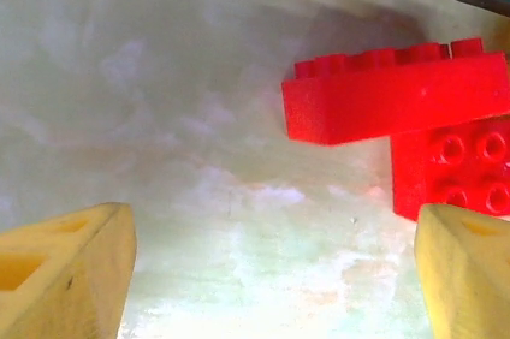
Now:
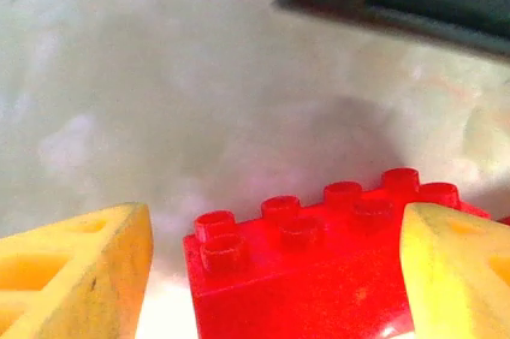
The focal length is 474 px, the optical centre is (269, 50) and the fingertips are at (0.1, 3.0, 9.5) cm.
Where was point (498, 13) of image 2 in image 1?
out of view
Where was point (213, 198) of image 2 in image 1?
[236, 108]
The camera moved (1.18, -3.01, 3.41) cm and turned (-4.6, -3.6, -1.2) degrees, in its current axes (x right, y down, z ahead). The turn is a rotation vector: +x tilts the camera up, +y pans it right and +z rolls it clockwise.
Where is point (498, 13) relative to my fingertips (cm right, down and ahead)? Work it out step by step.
In image 1: out of view, so can't triangulate
Estimated depth ≈ 9.7 cm
Right of the camera = (x − centre x) × depth ÷ focal length = (498 − 269) × 9.7 ÷ 474 = 4.7 cm
Down from the camera = (y − centre y) × depth ÷ focal length = (13 − 50) × 9.7 ÷ 474 = -0.8 cm
From the fingertips = (right, down, depth) − fingertips = (4.7, -0.8, 9.7) − (0.1, 3.0, 9.5) = (4.6, -3.8, 0.2) cm
Between the fingers? no
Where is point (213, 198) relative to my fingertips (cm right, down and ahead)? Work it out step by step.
In image 1: (236, 108)
Lens distortion: small
Without the rotation = (236, 108) rotated by (4.6, 3.6, 1.2) degrees = (265, 69)
Disparity in y = 69 − 198 = -129 px
Pixels from centre = 69 − 50 = 19 px
Depth = (focal length × move down − pixels from centre × move ahead) ÷ disparity = (474 × (-3.01) − 19 × 3.41) ÷ (-129) = (-1426.74 − 64.79) ÷ (-129) = -1491.53 ÷ (-129) = 11.6 cm
Right of the camera = (x − centre x) × depth ÷ focal length = (213 − 269) × 11.6 ÷ 474 = -1.4 cm
Down from the camera = (y − centre y) × depth ÷ focal length = (198 − 50) × 11.6 ÷ 474 = 3.6 cm
From the fingertips = (right, down, depth) − fingertips = (-1.4, 3.6, 11.6) − (0.1, 3.0, 9.5) = (-1.5, 0.6, 2.1) cm
Between the fingers? maybe
